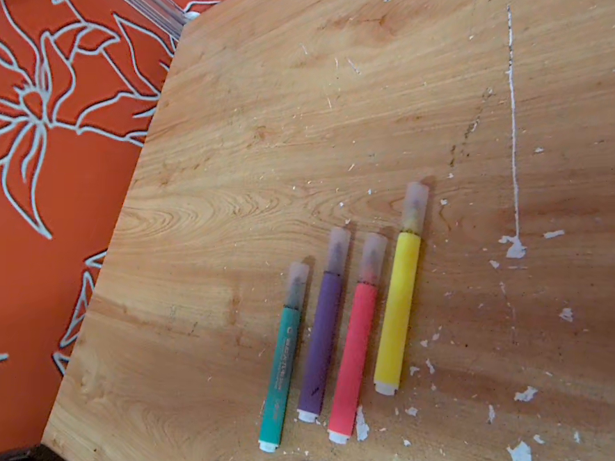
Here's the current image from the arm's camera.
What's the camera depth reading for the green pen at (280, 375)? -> 14.0 inches
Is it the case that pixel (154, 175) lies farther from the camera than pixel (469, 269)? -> Yes
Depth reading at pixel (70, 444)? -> 21.4 inches
